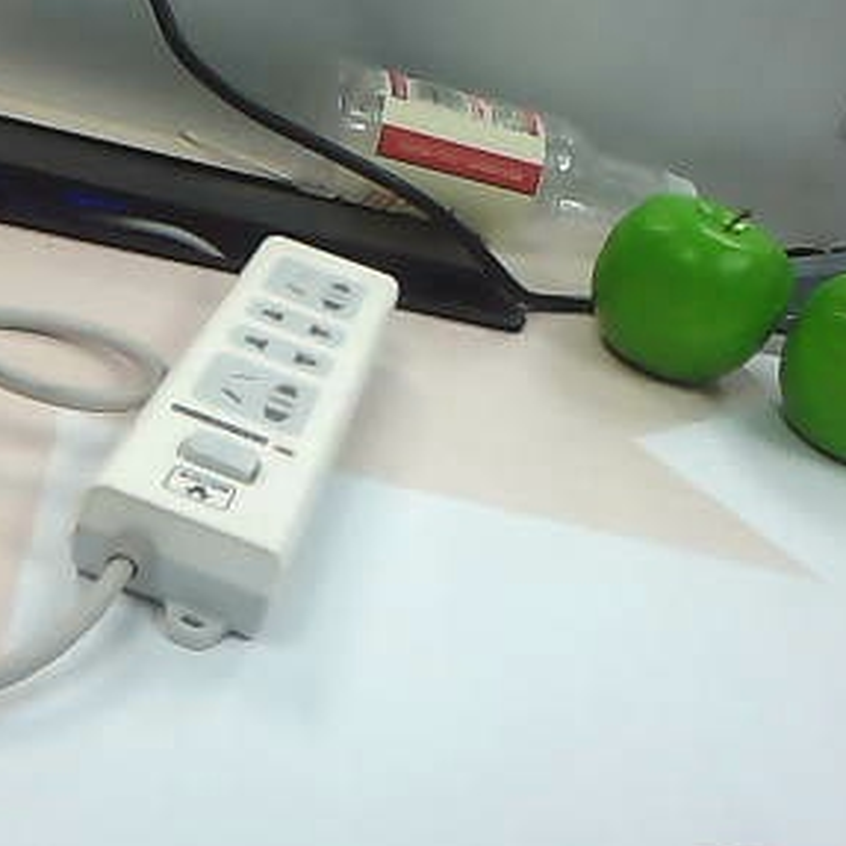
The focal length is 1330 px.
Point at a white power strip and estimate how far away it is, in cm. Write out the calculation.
Location: (243, 428)
Opposite edges: (156, 390), (329, 465)
Span in pixels = sqrt((329 - 156)**2 + (465 - 390)**2) = 189 px
True span ~ 5.5 cm
Distance from the camera = focal length * true span / span in pixels = 1330 * 5.5 / 189 = 38.7 cm
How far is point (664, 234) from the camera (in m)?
0.559
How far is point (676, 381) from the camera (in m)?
0.585
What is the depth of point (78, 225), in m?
0.541
